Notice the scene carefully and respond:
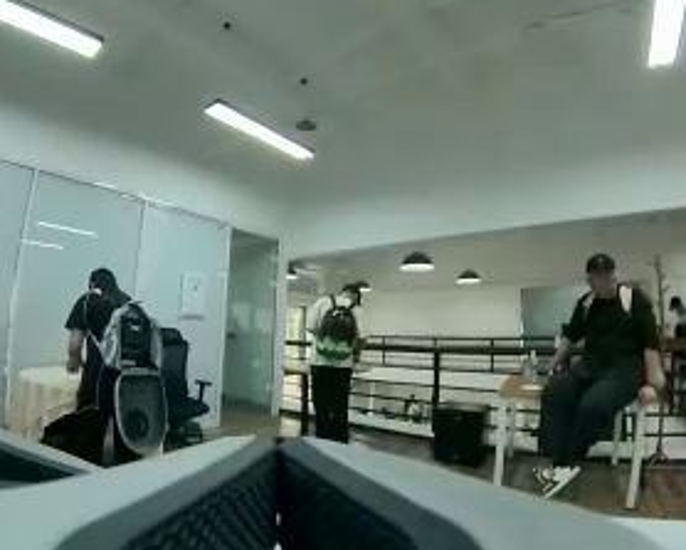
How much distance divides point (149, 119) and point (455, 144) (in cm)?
318.2

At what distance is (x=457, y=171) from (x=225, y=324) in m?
3.108

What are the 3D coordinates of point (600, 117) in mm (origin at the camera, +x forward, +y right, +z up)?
(3049, 2471, 1420)

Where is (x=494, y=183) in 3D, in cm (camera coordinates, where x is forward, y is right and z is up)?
(356.4, 152.0, 88.2)

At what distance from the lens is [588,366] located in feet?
7.030

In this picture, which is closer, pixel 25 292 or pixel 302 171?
pixel 25 292

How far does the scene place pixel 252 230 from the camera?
169.22 inches

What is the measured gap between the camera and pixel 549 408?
206.8 centimetres

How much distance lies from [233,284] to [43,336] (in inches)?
89.24

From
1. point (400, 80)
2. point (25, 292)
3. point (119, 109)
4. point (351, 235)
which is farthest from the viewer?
point (351, 235)

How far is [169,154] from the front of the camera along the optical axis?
337.9cm

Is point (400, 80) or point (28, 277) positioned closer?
point (28, 277)

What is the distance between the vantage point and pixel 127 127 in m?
2.985

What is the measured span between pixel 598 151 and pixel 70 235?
15.559ft

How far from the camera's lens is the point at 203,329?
371.3cm

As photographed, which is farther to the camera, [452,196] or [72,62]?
[452,196]

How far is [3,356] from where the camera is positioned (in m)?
2.098

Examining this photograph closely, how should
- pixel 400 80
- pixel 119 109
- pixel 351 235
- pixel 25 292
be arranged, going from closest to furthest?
1. pixel 25 292
2. pixel 119 109
3. pixel 400 80
4. pixel 351 235

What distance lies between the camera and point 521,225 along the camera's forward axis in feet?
11.166

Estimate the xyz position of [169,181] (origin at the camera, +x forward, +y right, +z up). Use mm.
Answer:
(3375, -1735, 942)

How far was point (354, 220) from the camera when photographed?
436.3cm

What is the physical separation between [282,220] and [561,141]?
3.275 metres

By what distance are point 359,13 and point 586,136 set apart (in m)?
2.351
